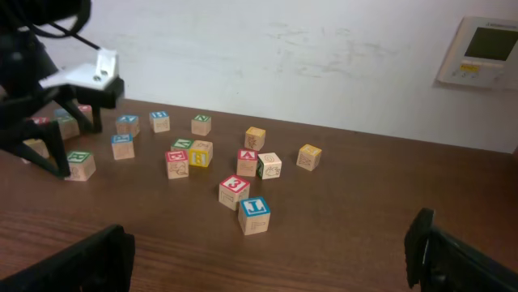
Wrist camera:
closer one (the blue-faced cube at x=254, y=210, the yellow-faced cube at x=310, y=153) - The blue-faced cube.
